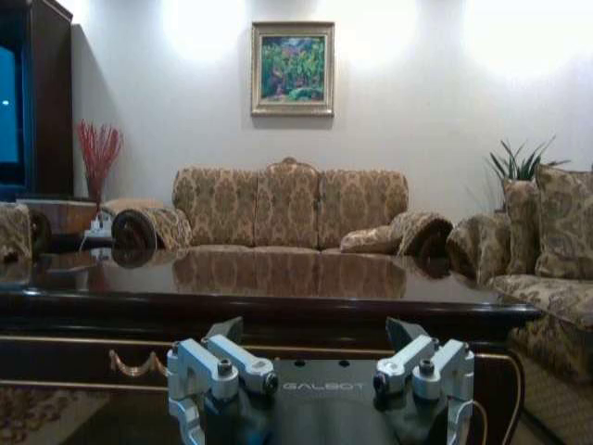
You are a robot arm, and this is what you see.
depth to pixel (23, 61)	2.591 metres
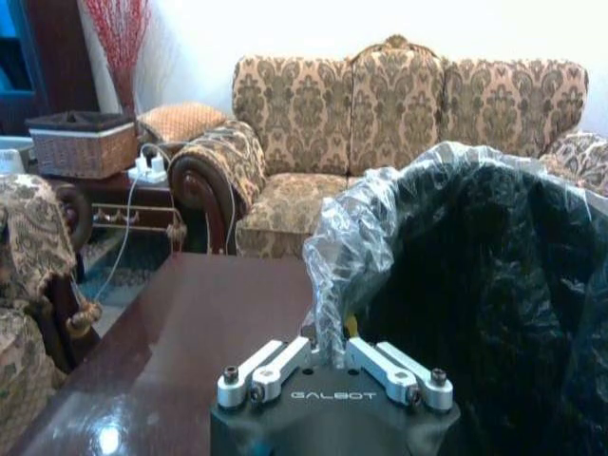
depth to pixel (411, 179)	0.260 metres
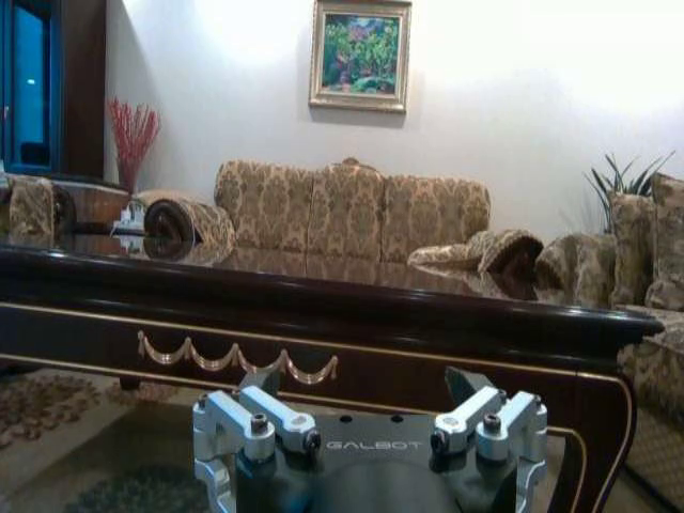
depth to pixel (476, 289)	0.865 metres
